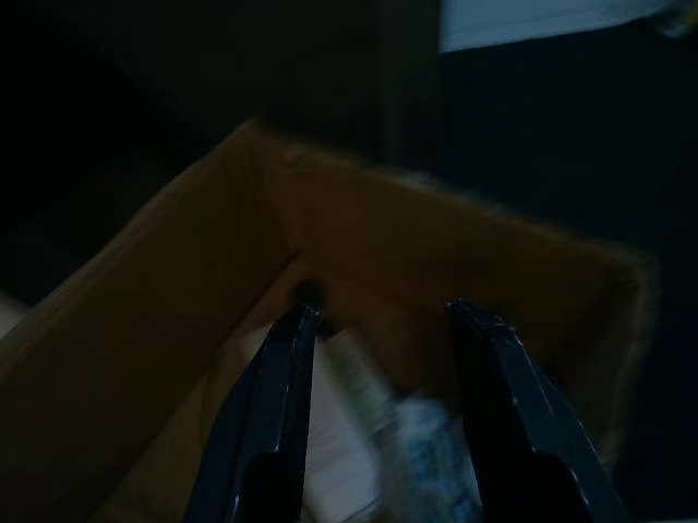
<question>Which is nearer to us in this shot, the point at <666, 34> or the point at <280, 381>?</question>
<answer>the point at <280, 381></answer>
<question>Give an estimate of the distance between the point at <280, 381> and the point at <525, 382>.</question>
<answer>42mm</answer>
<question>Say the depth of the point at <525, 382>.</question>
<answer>75mm</answer>
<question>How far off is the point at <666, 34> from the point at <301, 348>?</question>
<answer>1380mm</answer>
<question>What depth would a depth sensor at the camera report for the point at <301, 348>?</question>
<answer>89mm</answer>
